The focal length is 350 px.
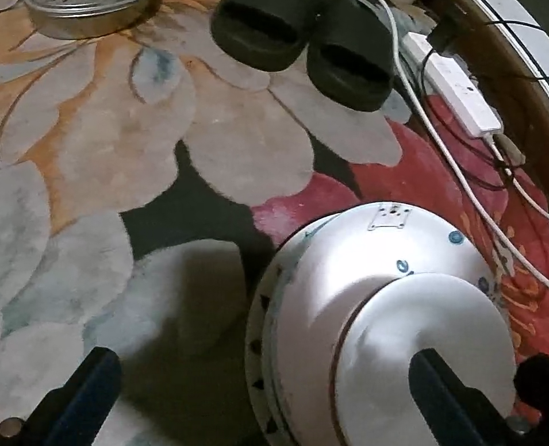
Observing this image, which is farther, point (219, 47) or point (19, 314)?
point (219, 47)

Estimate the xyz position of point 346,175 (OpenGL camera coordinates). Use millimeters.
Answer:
(62, 41, -300)

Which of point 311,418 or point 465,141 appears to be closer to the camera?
point 311,418

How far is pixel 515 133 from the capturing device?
0.510 m

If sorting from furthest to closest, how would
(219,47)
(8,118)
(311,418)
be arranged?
(219,47) → (8,118) → (311,418)

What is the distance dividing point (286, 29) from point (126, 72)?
0.514 feet

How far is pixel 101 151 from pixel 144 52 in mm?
116

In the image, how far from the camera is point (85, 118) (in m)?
0.233

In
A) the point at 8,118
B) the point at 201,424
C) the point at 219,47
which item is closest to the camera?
the point at 201,424

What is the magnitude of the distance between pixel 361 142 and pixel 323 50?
4.03 inches

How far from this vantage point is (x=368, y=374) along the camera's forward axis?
142mm

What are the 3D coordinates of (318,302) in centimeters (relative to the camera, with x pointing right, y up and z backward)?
(2.5, -4.6, -19.9)

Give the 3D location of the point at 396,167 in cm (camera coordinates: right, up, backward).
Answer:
(12.0, 5.6, -33.1)

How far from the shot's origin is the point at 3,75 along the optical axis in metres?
0.220

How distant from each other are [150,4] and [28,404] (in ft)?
1.231

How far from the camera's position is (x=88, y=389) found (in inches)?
3.22

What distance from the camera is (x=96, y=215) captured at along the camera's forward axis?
0.209 metres

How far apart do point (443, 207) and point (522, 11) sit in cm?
50.0

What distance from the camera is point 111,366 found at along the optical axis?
97 millimetres

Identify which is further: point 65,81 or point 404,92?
point 404,92

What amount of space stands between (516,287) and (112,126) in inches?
17.36

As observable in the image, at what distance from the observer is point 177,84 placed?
0.276 meters

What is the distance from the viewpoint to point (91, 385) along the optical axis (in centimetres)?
8.4
